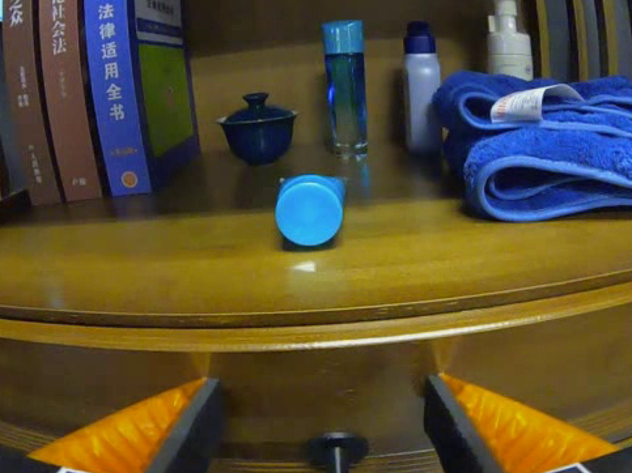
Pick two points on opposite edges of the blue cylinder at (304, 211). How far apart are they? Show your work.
Real span: about 3.1 cm
Edges: (275, 211), (343, 211)
Span in the image = 343 - 275 = 68 px
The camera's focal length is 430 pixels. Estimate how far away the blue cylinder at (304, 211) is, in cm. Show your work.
Distance from the camera = focal length * real span / span in the image = 430 * 3.1 / 68 = 19.6 cm
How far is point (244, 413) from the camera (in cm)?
13.5
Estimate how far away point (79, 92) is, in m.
0.290
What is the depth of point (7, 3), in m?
0.244
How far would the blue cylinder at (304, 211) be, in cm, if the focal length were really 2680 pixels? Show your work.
Distance from the camera = focal length * real span / span in the image = 2680 * 3.1 / 68 = 122.2 cm
